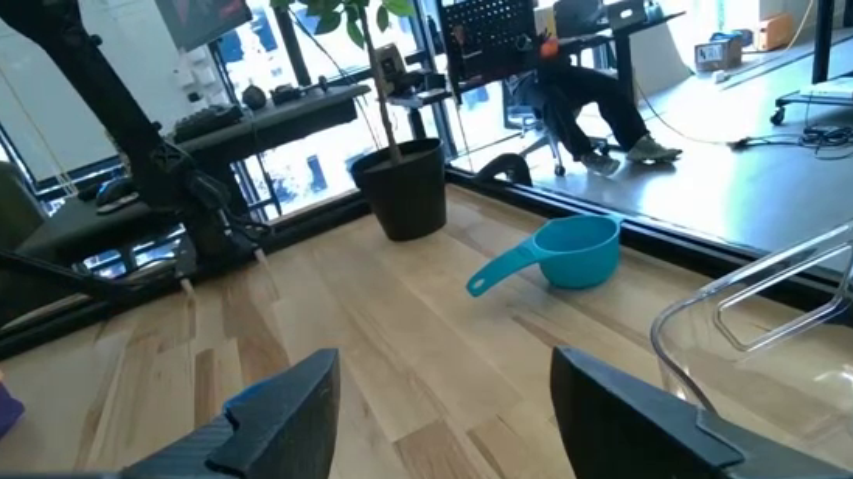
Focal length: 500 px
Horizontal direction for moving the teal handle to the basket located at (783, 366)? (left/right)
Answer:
right
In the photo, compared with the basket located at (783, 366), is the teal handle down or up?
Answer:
up
